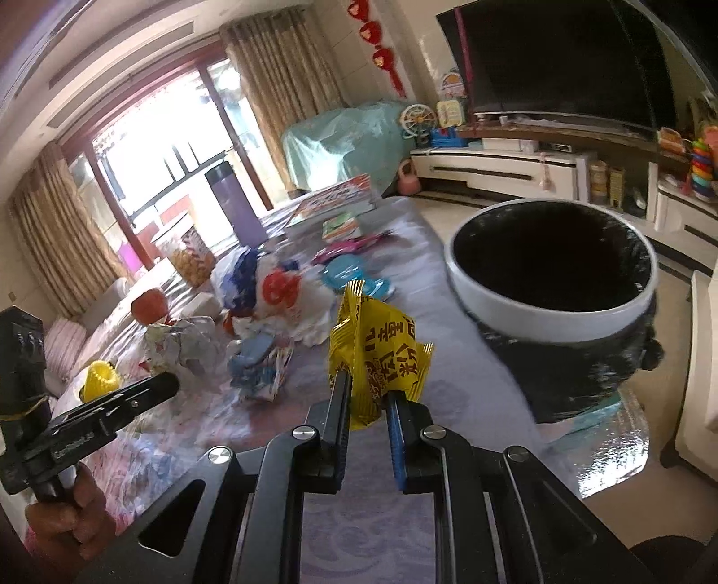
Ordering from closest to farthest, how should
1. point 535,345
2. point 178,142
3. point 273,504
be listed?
1. point 273,504
2. point 535,345
3. point 178,142

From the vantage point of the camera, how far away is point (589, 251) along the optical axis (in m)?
0.221

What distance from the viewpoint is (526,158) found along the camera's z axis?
3.218 ft

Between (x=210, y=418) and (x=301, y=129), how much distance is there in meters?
2.282

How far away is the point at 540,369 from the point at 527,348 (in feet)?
0.053

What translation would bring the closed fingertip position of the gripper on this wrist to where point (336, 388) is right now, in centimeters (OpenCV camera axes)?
(-1.2, -0.7, -2.8)

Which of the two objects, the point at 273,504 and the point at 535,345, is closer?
the point at 273,504

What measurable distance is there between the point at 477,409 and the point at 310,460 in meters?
0.111

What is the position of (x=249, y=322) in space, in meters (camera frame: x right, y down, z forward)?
(-0.101, 0.012, 0.227)

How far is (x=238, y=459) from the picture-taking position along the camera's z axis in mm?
67

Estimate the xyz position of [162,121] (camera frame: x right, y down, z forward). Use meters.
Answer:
(-2.311, -2.139, 1.947)

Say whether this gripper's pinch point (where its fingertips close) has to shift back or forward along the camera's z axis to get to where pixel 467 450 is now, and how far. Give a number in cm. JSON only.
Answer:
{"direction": "back", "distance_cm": 6.3}

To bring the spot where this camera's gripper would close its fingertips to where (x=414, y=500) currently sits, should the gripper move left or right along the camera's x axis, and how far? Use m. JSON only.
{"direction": "right", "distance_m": 0.024}

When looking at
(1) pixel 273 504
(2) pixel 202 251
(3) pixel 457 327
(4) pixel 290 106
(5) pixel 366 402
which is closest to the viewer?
(1) pixel 273 504

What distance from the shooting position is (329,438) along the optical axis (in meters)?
0.075

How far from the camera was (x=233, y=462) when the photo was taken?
6.3cm

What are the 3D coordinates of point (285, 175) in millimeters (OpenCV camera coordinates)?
(-697, -1164, 2146)

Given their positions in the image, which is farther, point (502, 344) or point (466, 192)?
point (466, 192)

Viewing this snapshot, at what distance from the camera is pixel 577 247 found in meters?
0.231

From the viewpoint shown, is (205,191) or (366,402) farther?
(205,191)

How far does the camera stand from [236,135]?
190.5cm

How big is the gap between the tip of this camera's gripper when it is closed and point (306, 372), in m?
0.102

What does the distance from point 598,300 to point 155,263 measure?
2.832 meters

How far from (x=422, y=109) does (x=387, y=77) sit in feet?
1.598

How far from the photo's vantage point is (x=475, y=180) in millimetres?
1331

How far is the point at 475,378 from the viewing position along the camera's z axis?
0.520 feet

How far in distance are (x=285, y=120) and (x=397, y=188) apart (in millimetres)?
1248
